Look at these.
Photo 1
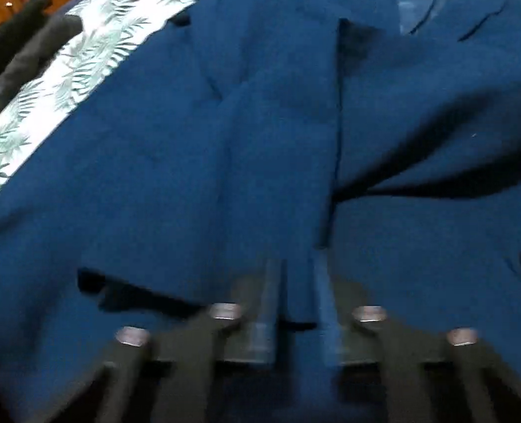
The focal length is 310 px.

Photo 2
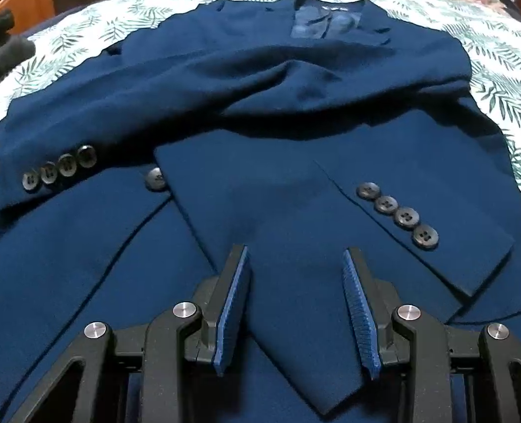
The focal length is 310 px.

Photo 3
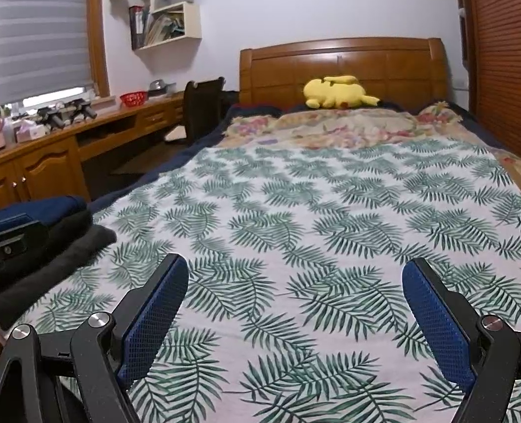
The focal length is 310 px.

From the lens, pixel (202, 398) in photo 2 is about 95 mm away.
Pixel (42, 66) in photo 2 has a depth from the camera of 353 mm.
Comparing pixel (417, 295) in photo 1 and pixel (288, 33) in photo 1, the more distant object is pixel (288, 33) in photo 1.
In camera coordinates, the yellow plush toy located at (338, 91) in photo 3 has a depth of 1707 mm.
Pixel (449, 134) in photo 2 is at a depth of 203 mm.
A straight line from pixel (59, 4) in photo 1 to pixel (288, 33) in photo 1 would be 1172 mm long.
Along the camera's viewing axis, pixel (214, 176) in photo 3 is 1036 mm out.
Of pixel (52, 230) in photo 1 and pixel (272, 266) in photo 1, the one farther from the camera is pixel (52, 230) in photo 1.
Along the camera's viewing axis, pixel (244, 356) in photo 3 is 370 mm out.
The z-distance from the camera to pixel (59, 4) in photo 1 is 777 mm.
